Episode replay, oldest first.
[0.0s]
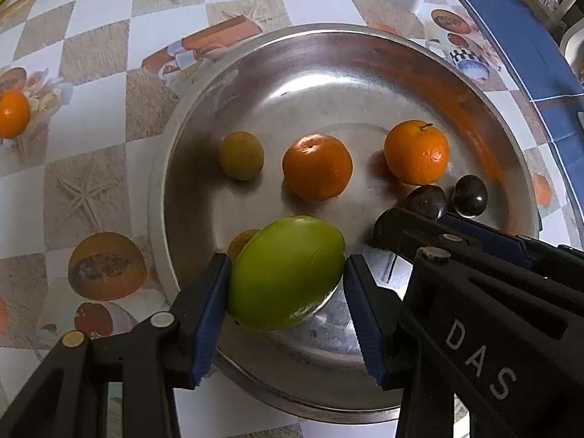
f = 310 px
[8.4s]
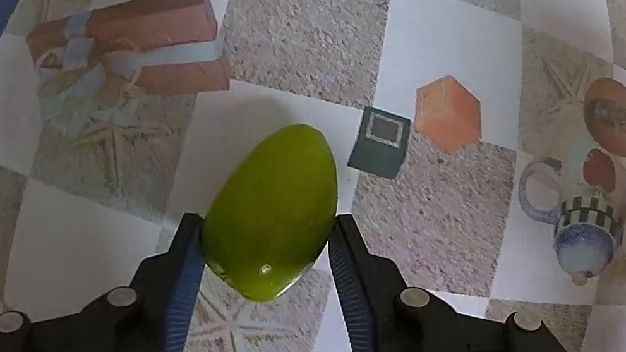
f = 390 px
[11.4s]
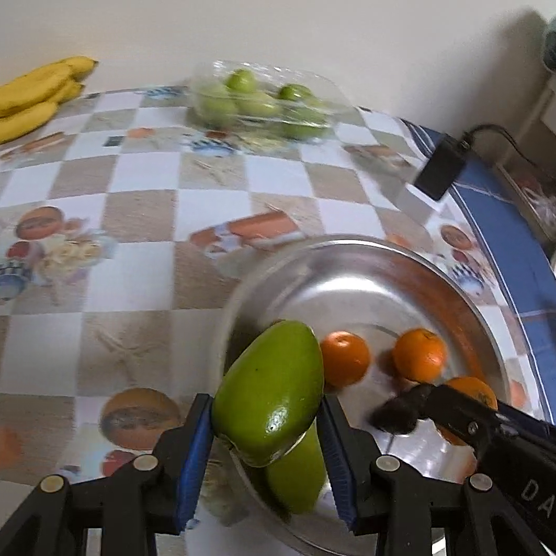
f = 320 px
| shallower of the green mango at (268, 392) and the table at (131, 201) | The green mango |
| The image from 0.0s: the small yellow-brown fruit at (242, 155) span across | 1.0 inches |
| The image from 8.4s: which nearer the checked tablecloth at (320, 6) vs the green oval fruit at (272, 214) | The green oval fruit |
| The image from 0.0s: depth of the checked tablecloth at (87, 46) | 8.1 inches |
